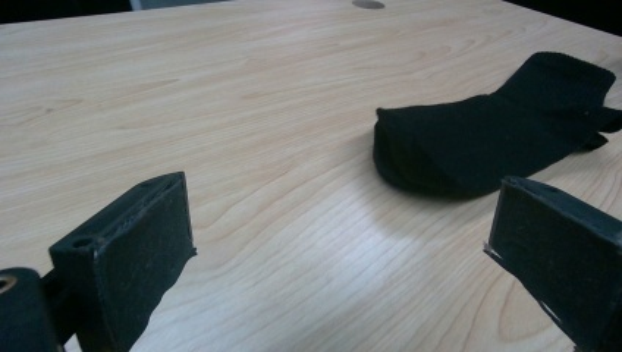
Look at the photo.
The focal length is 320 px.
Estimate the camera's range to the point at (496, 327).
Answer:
~135 mm
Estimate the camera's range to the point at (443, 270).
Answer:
~154 mm
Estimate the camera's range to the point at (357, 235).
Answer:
~166 mm
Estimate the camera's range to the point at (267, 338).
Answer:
~126 mm
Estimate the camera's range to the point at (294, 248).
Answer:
~158 mm
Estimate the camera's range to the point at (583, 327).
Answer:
~66 mm
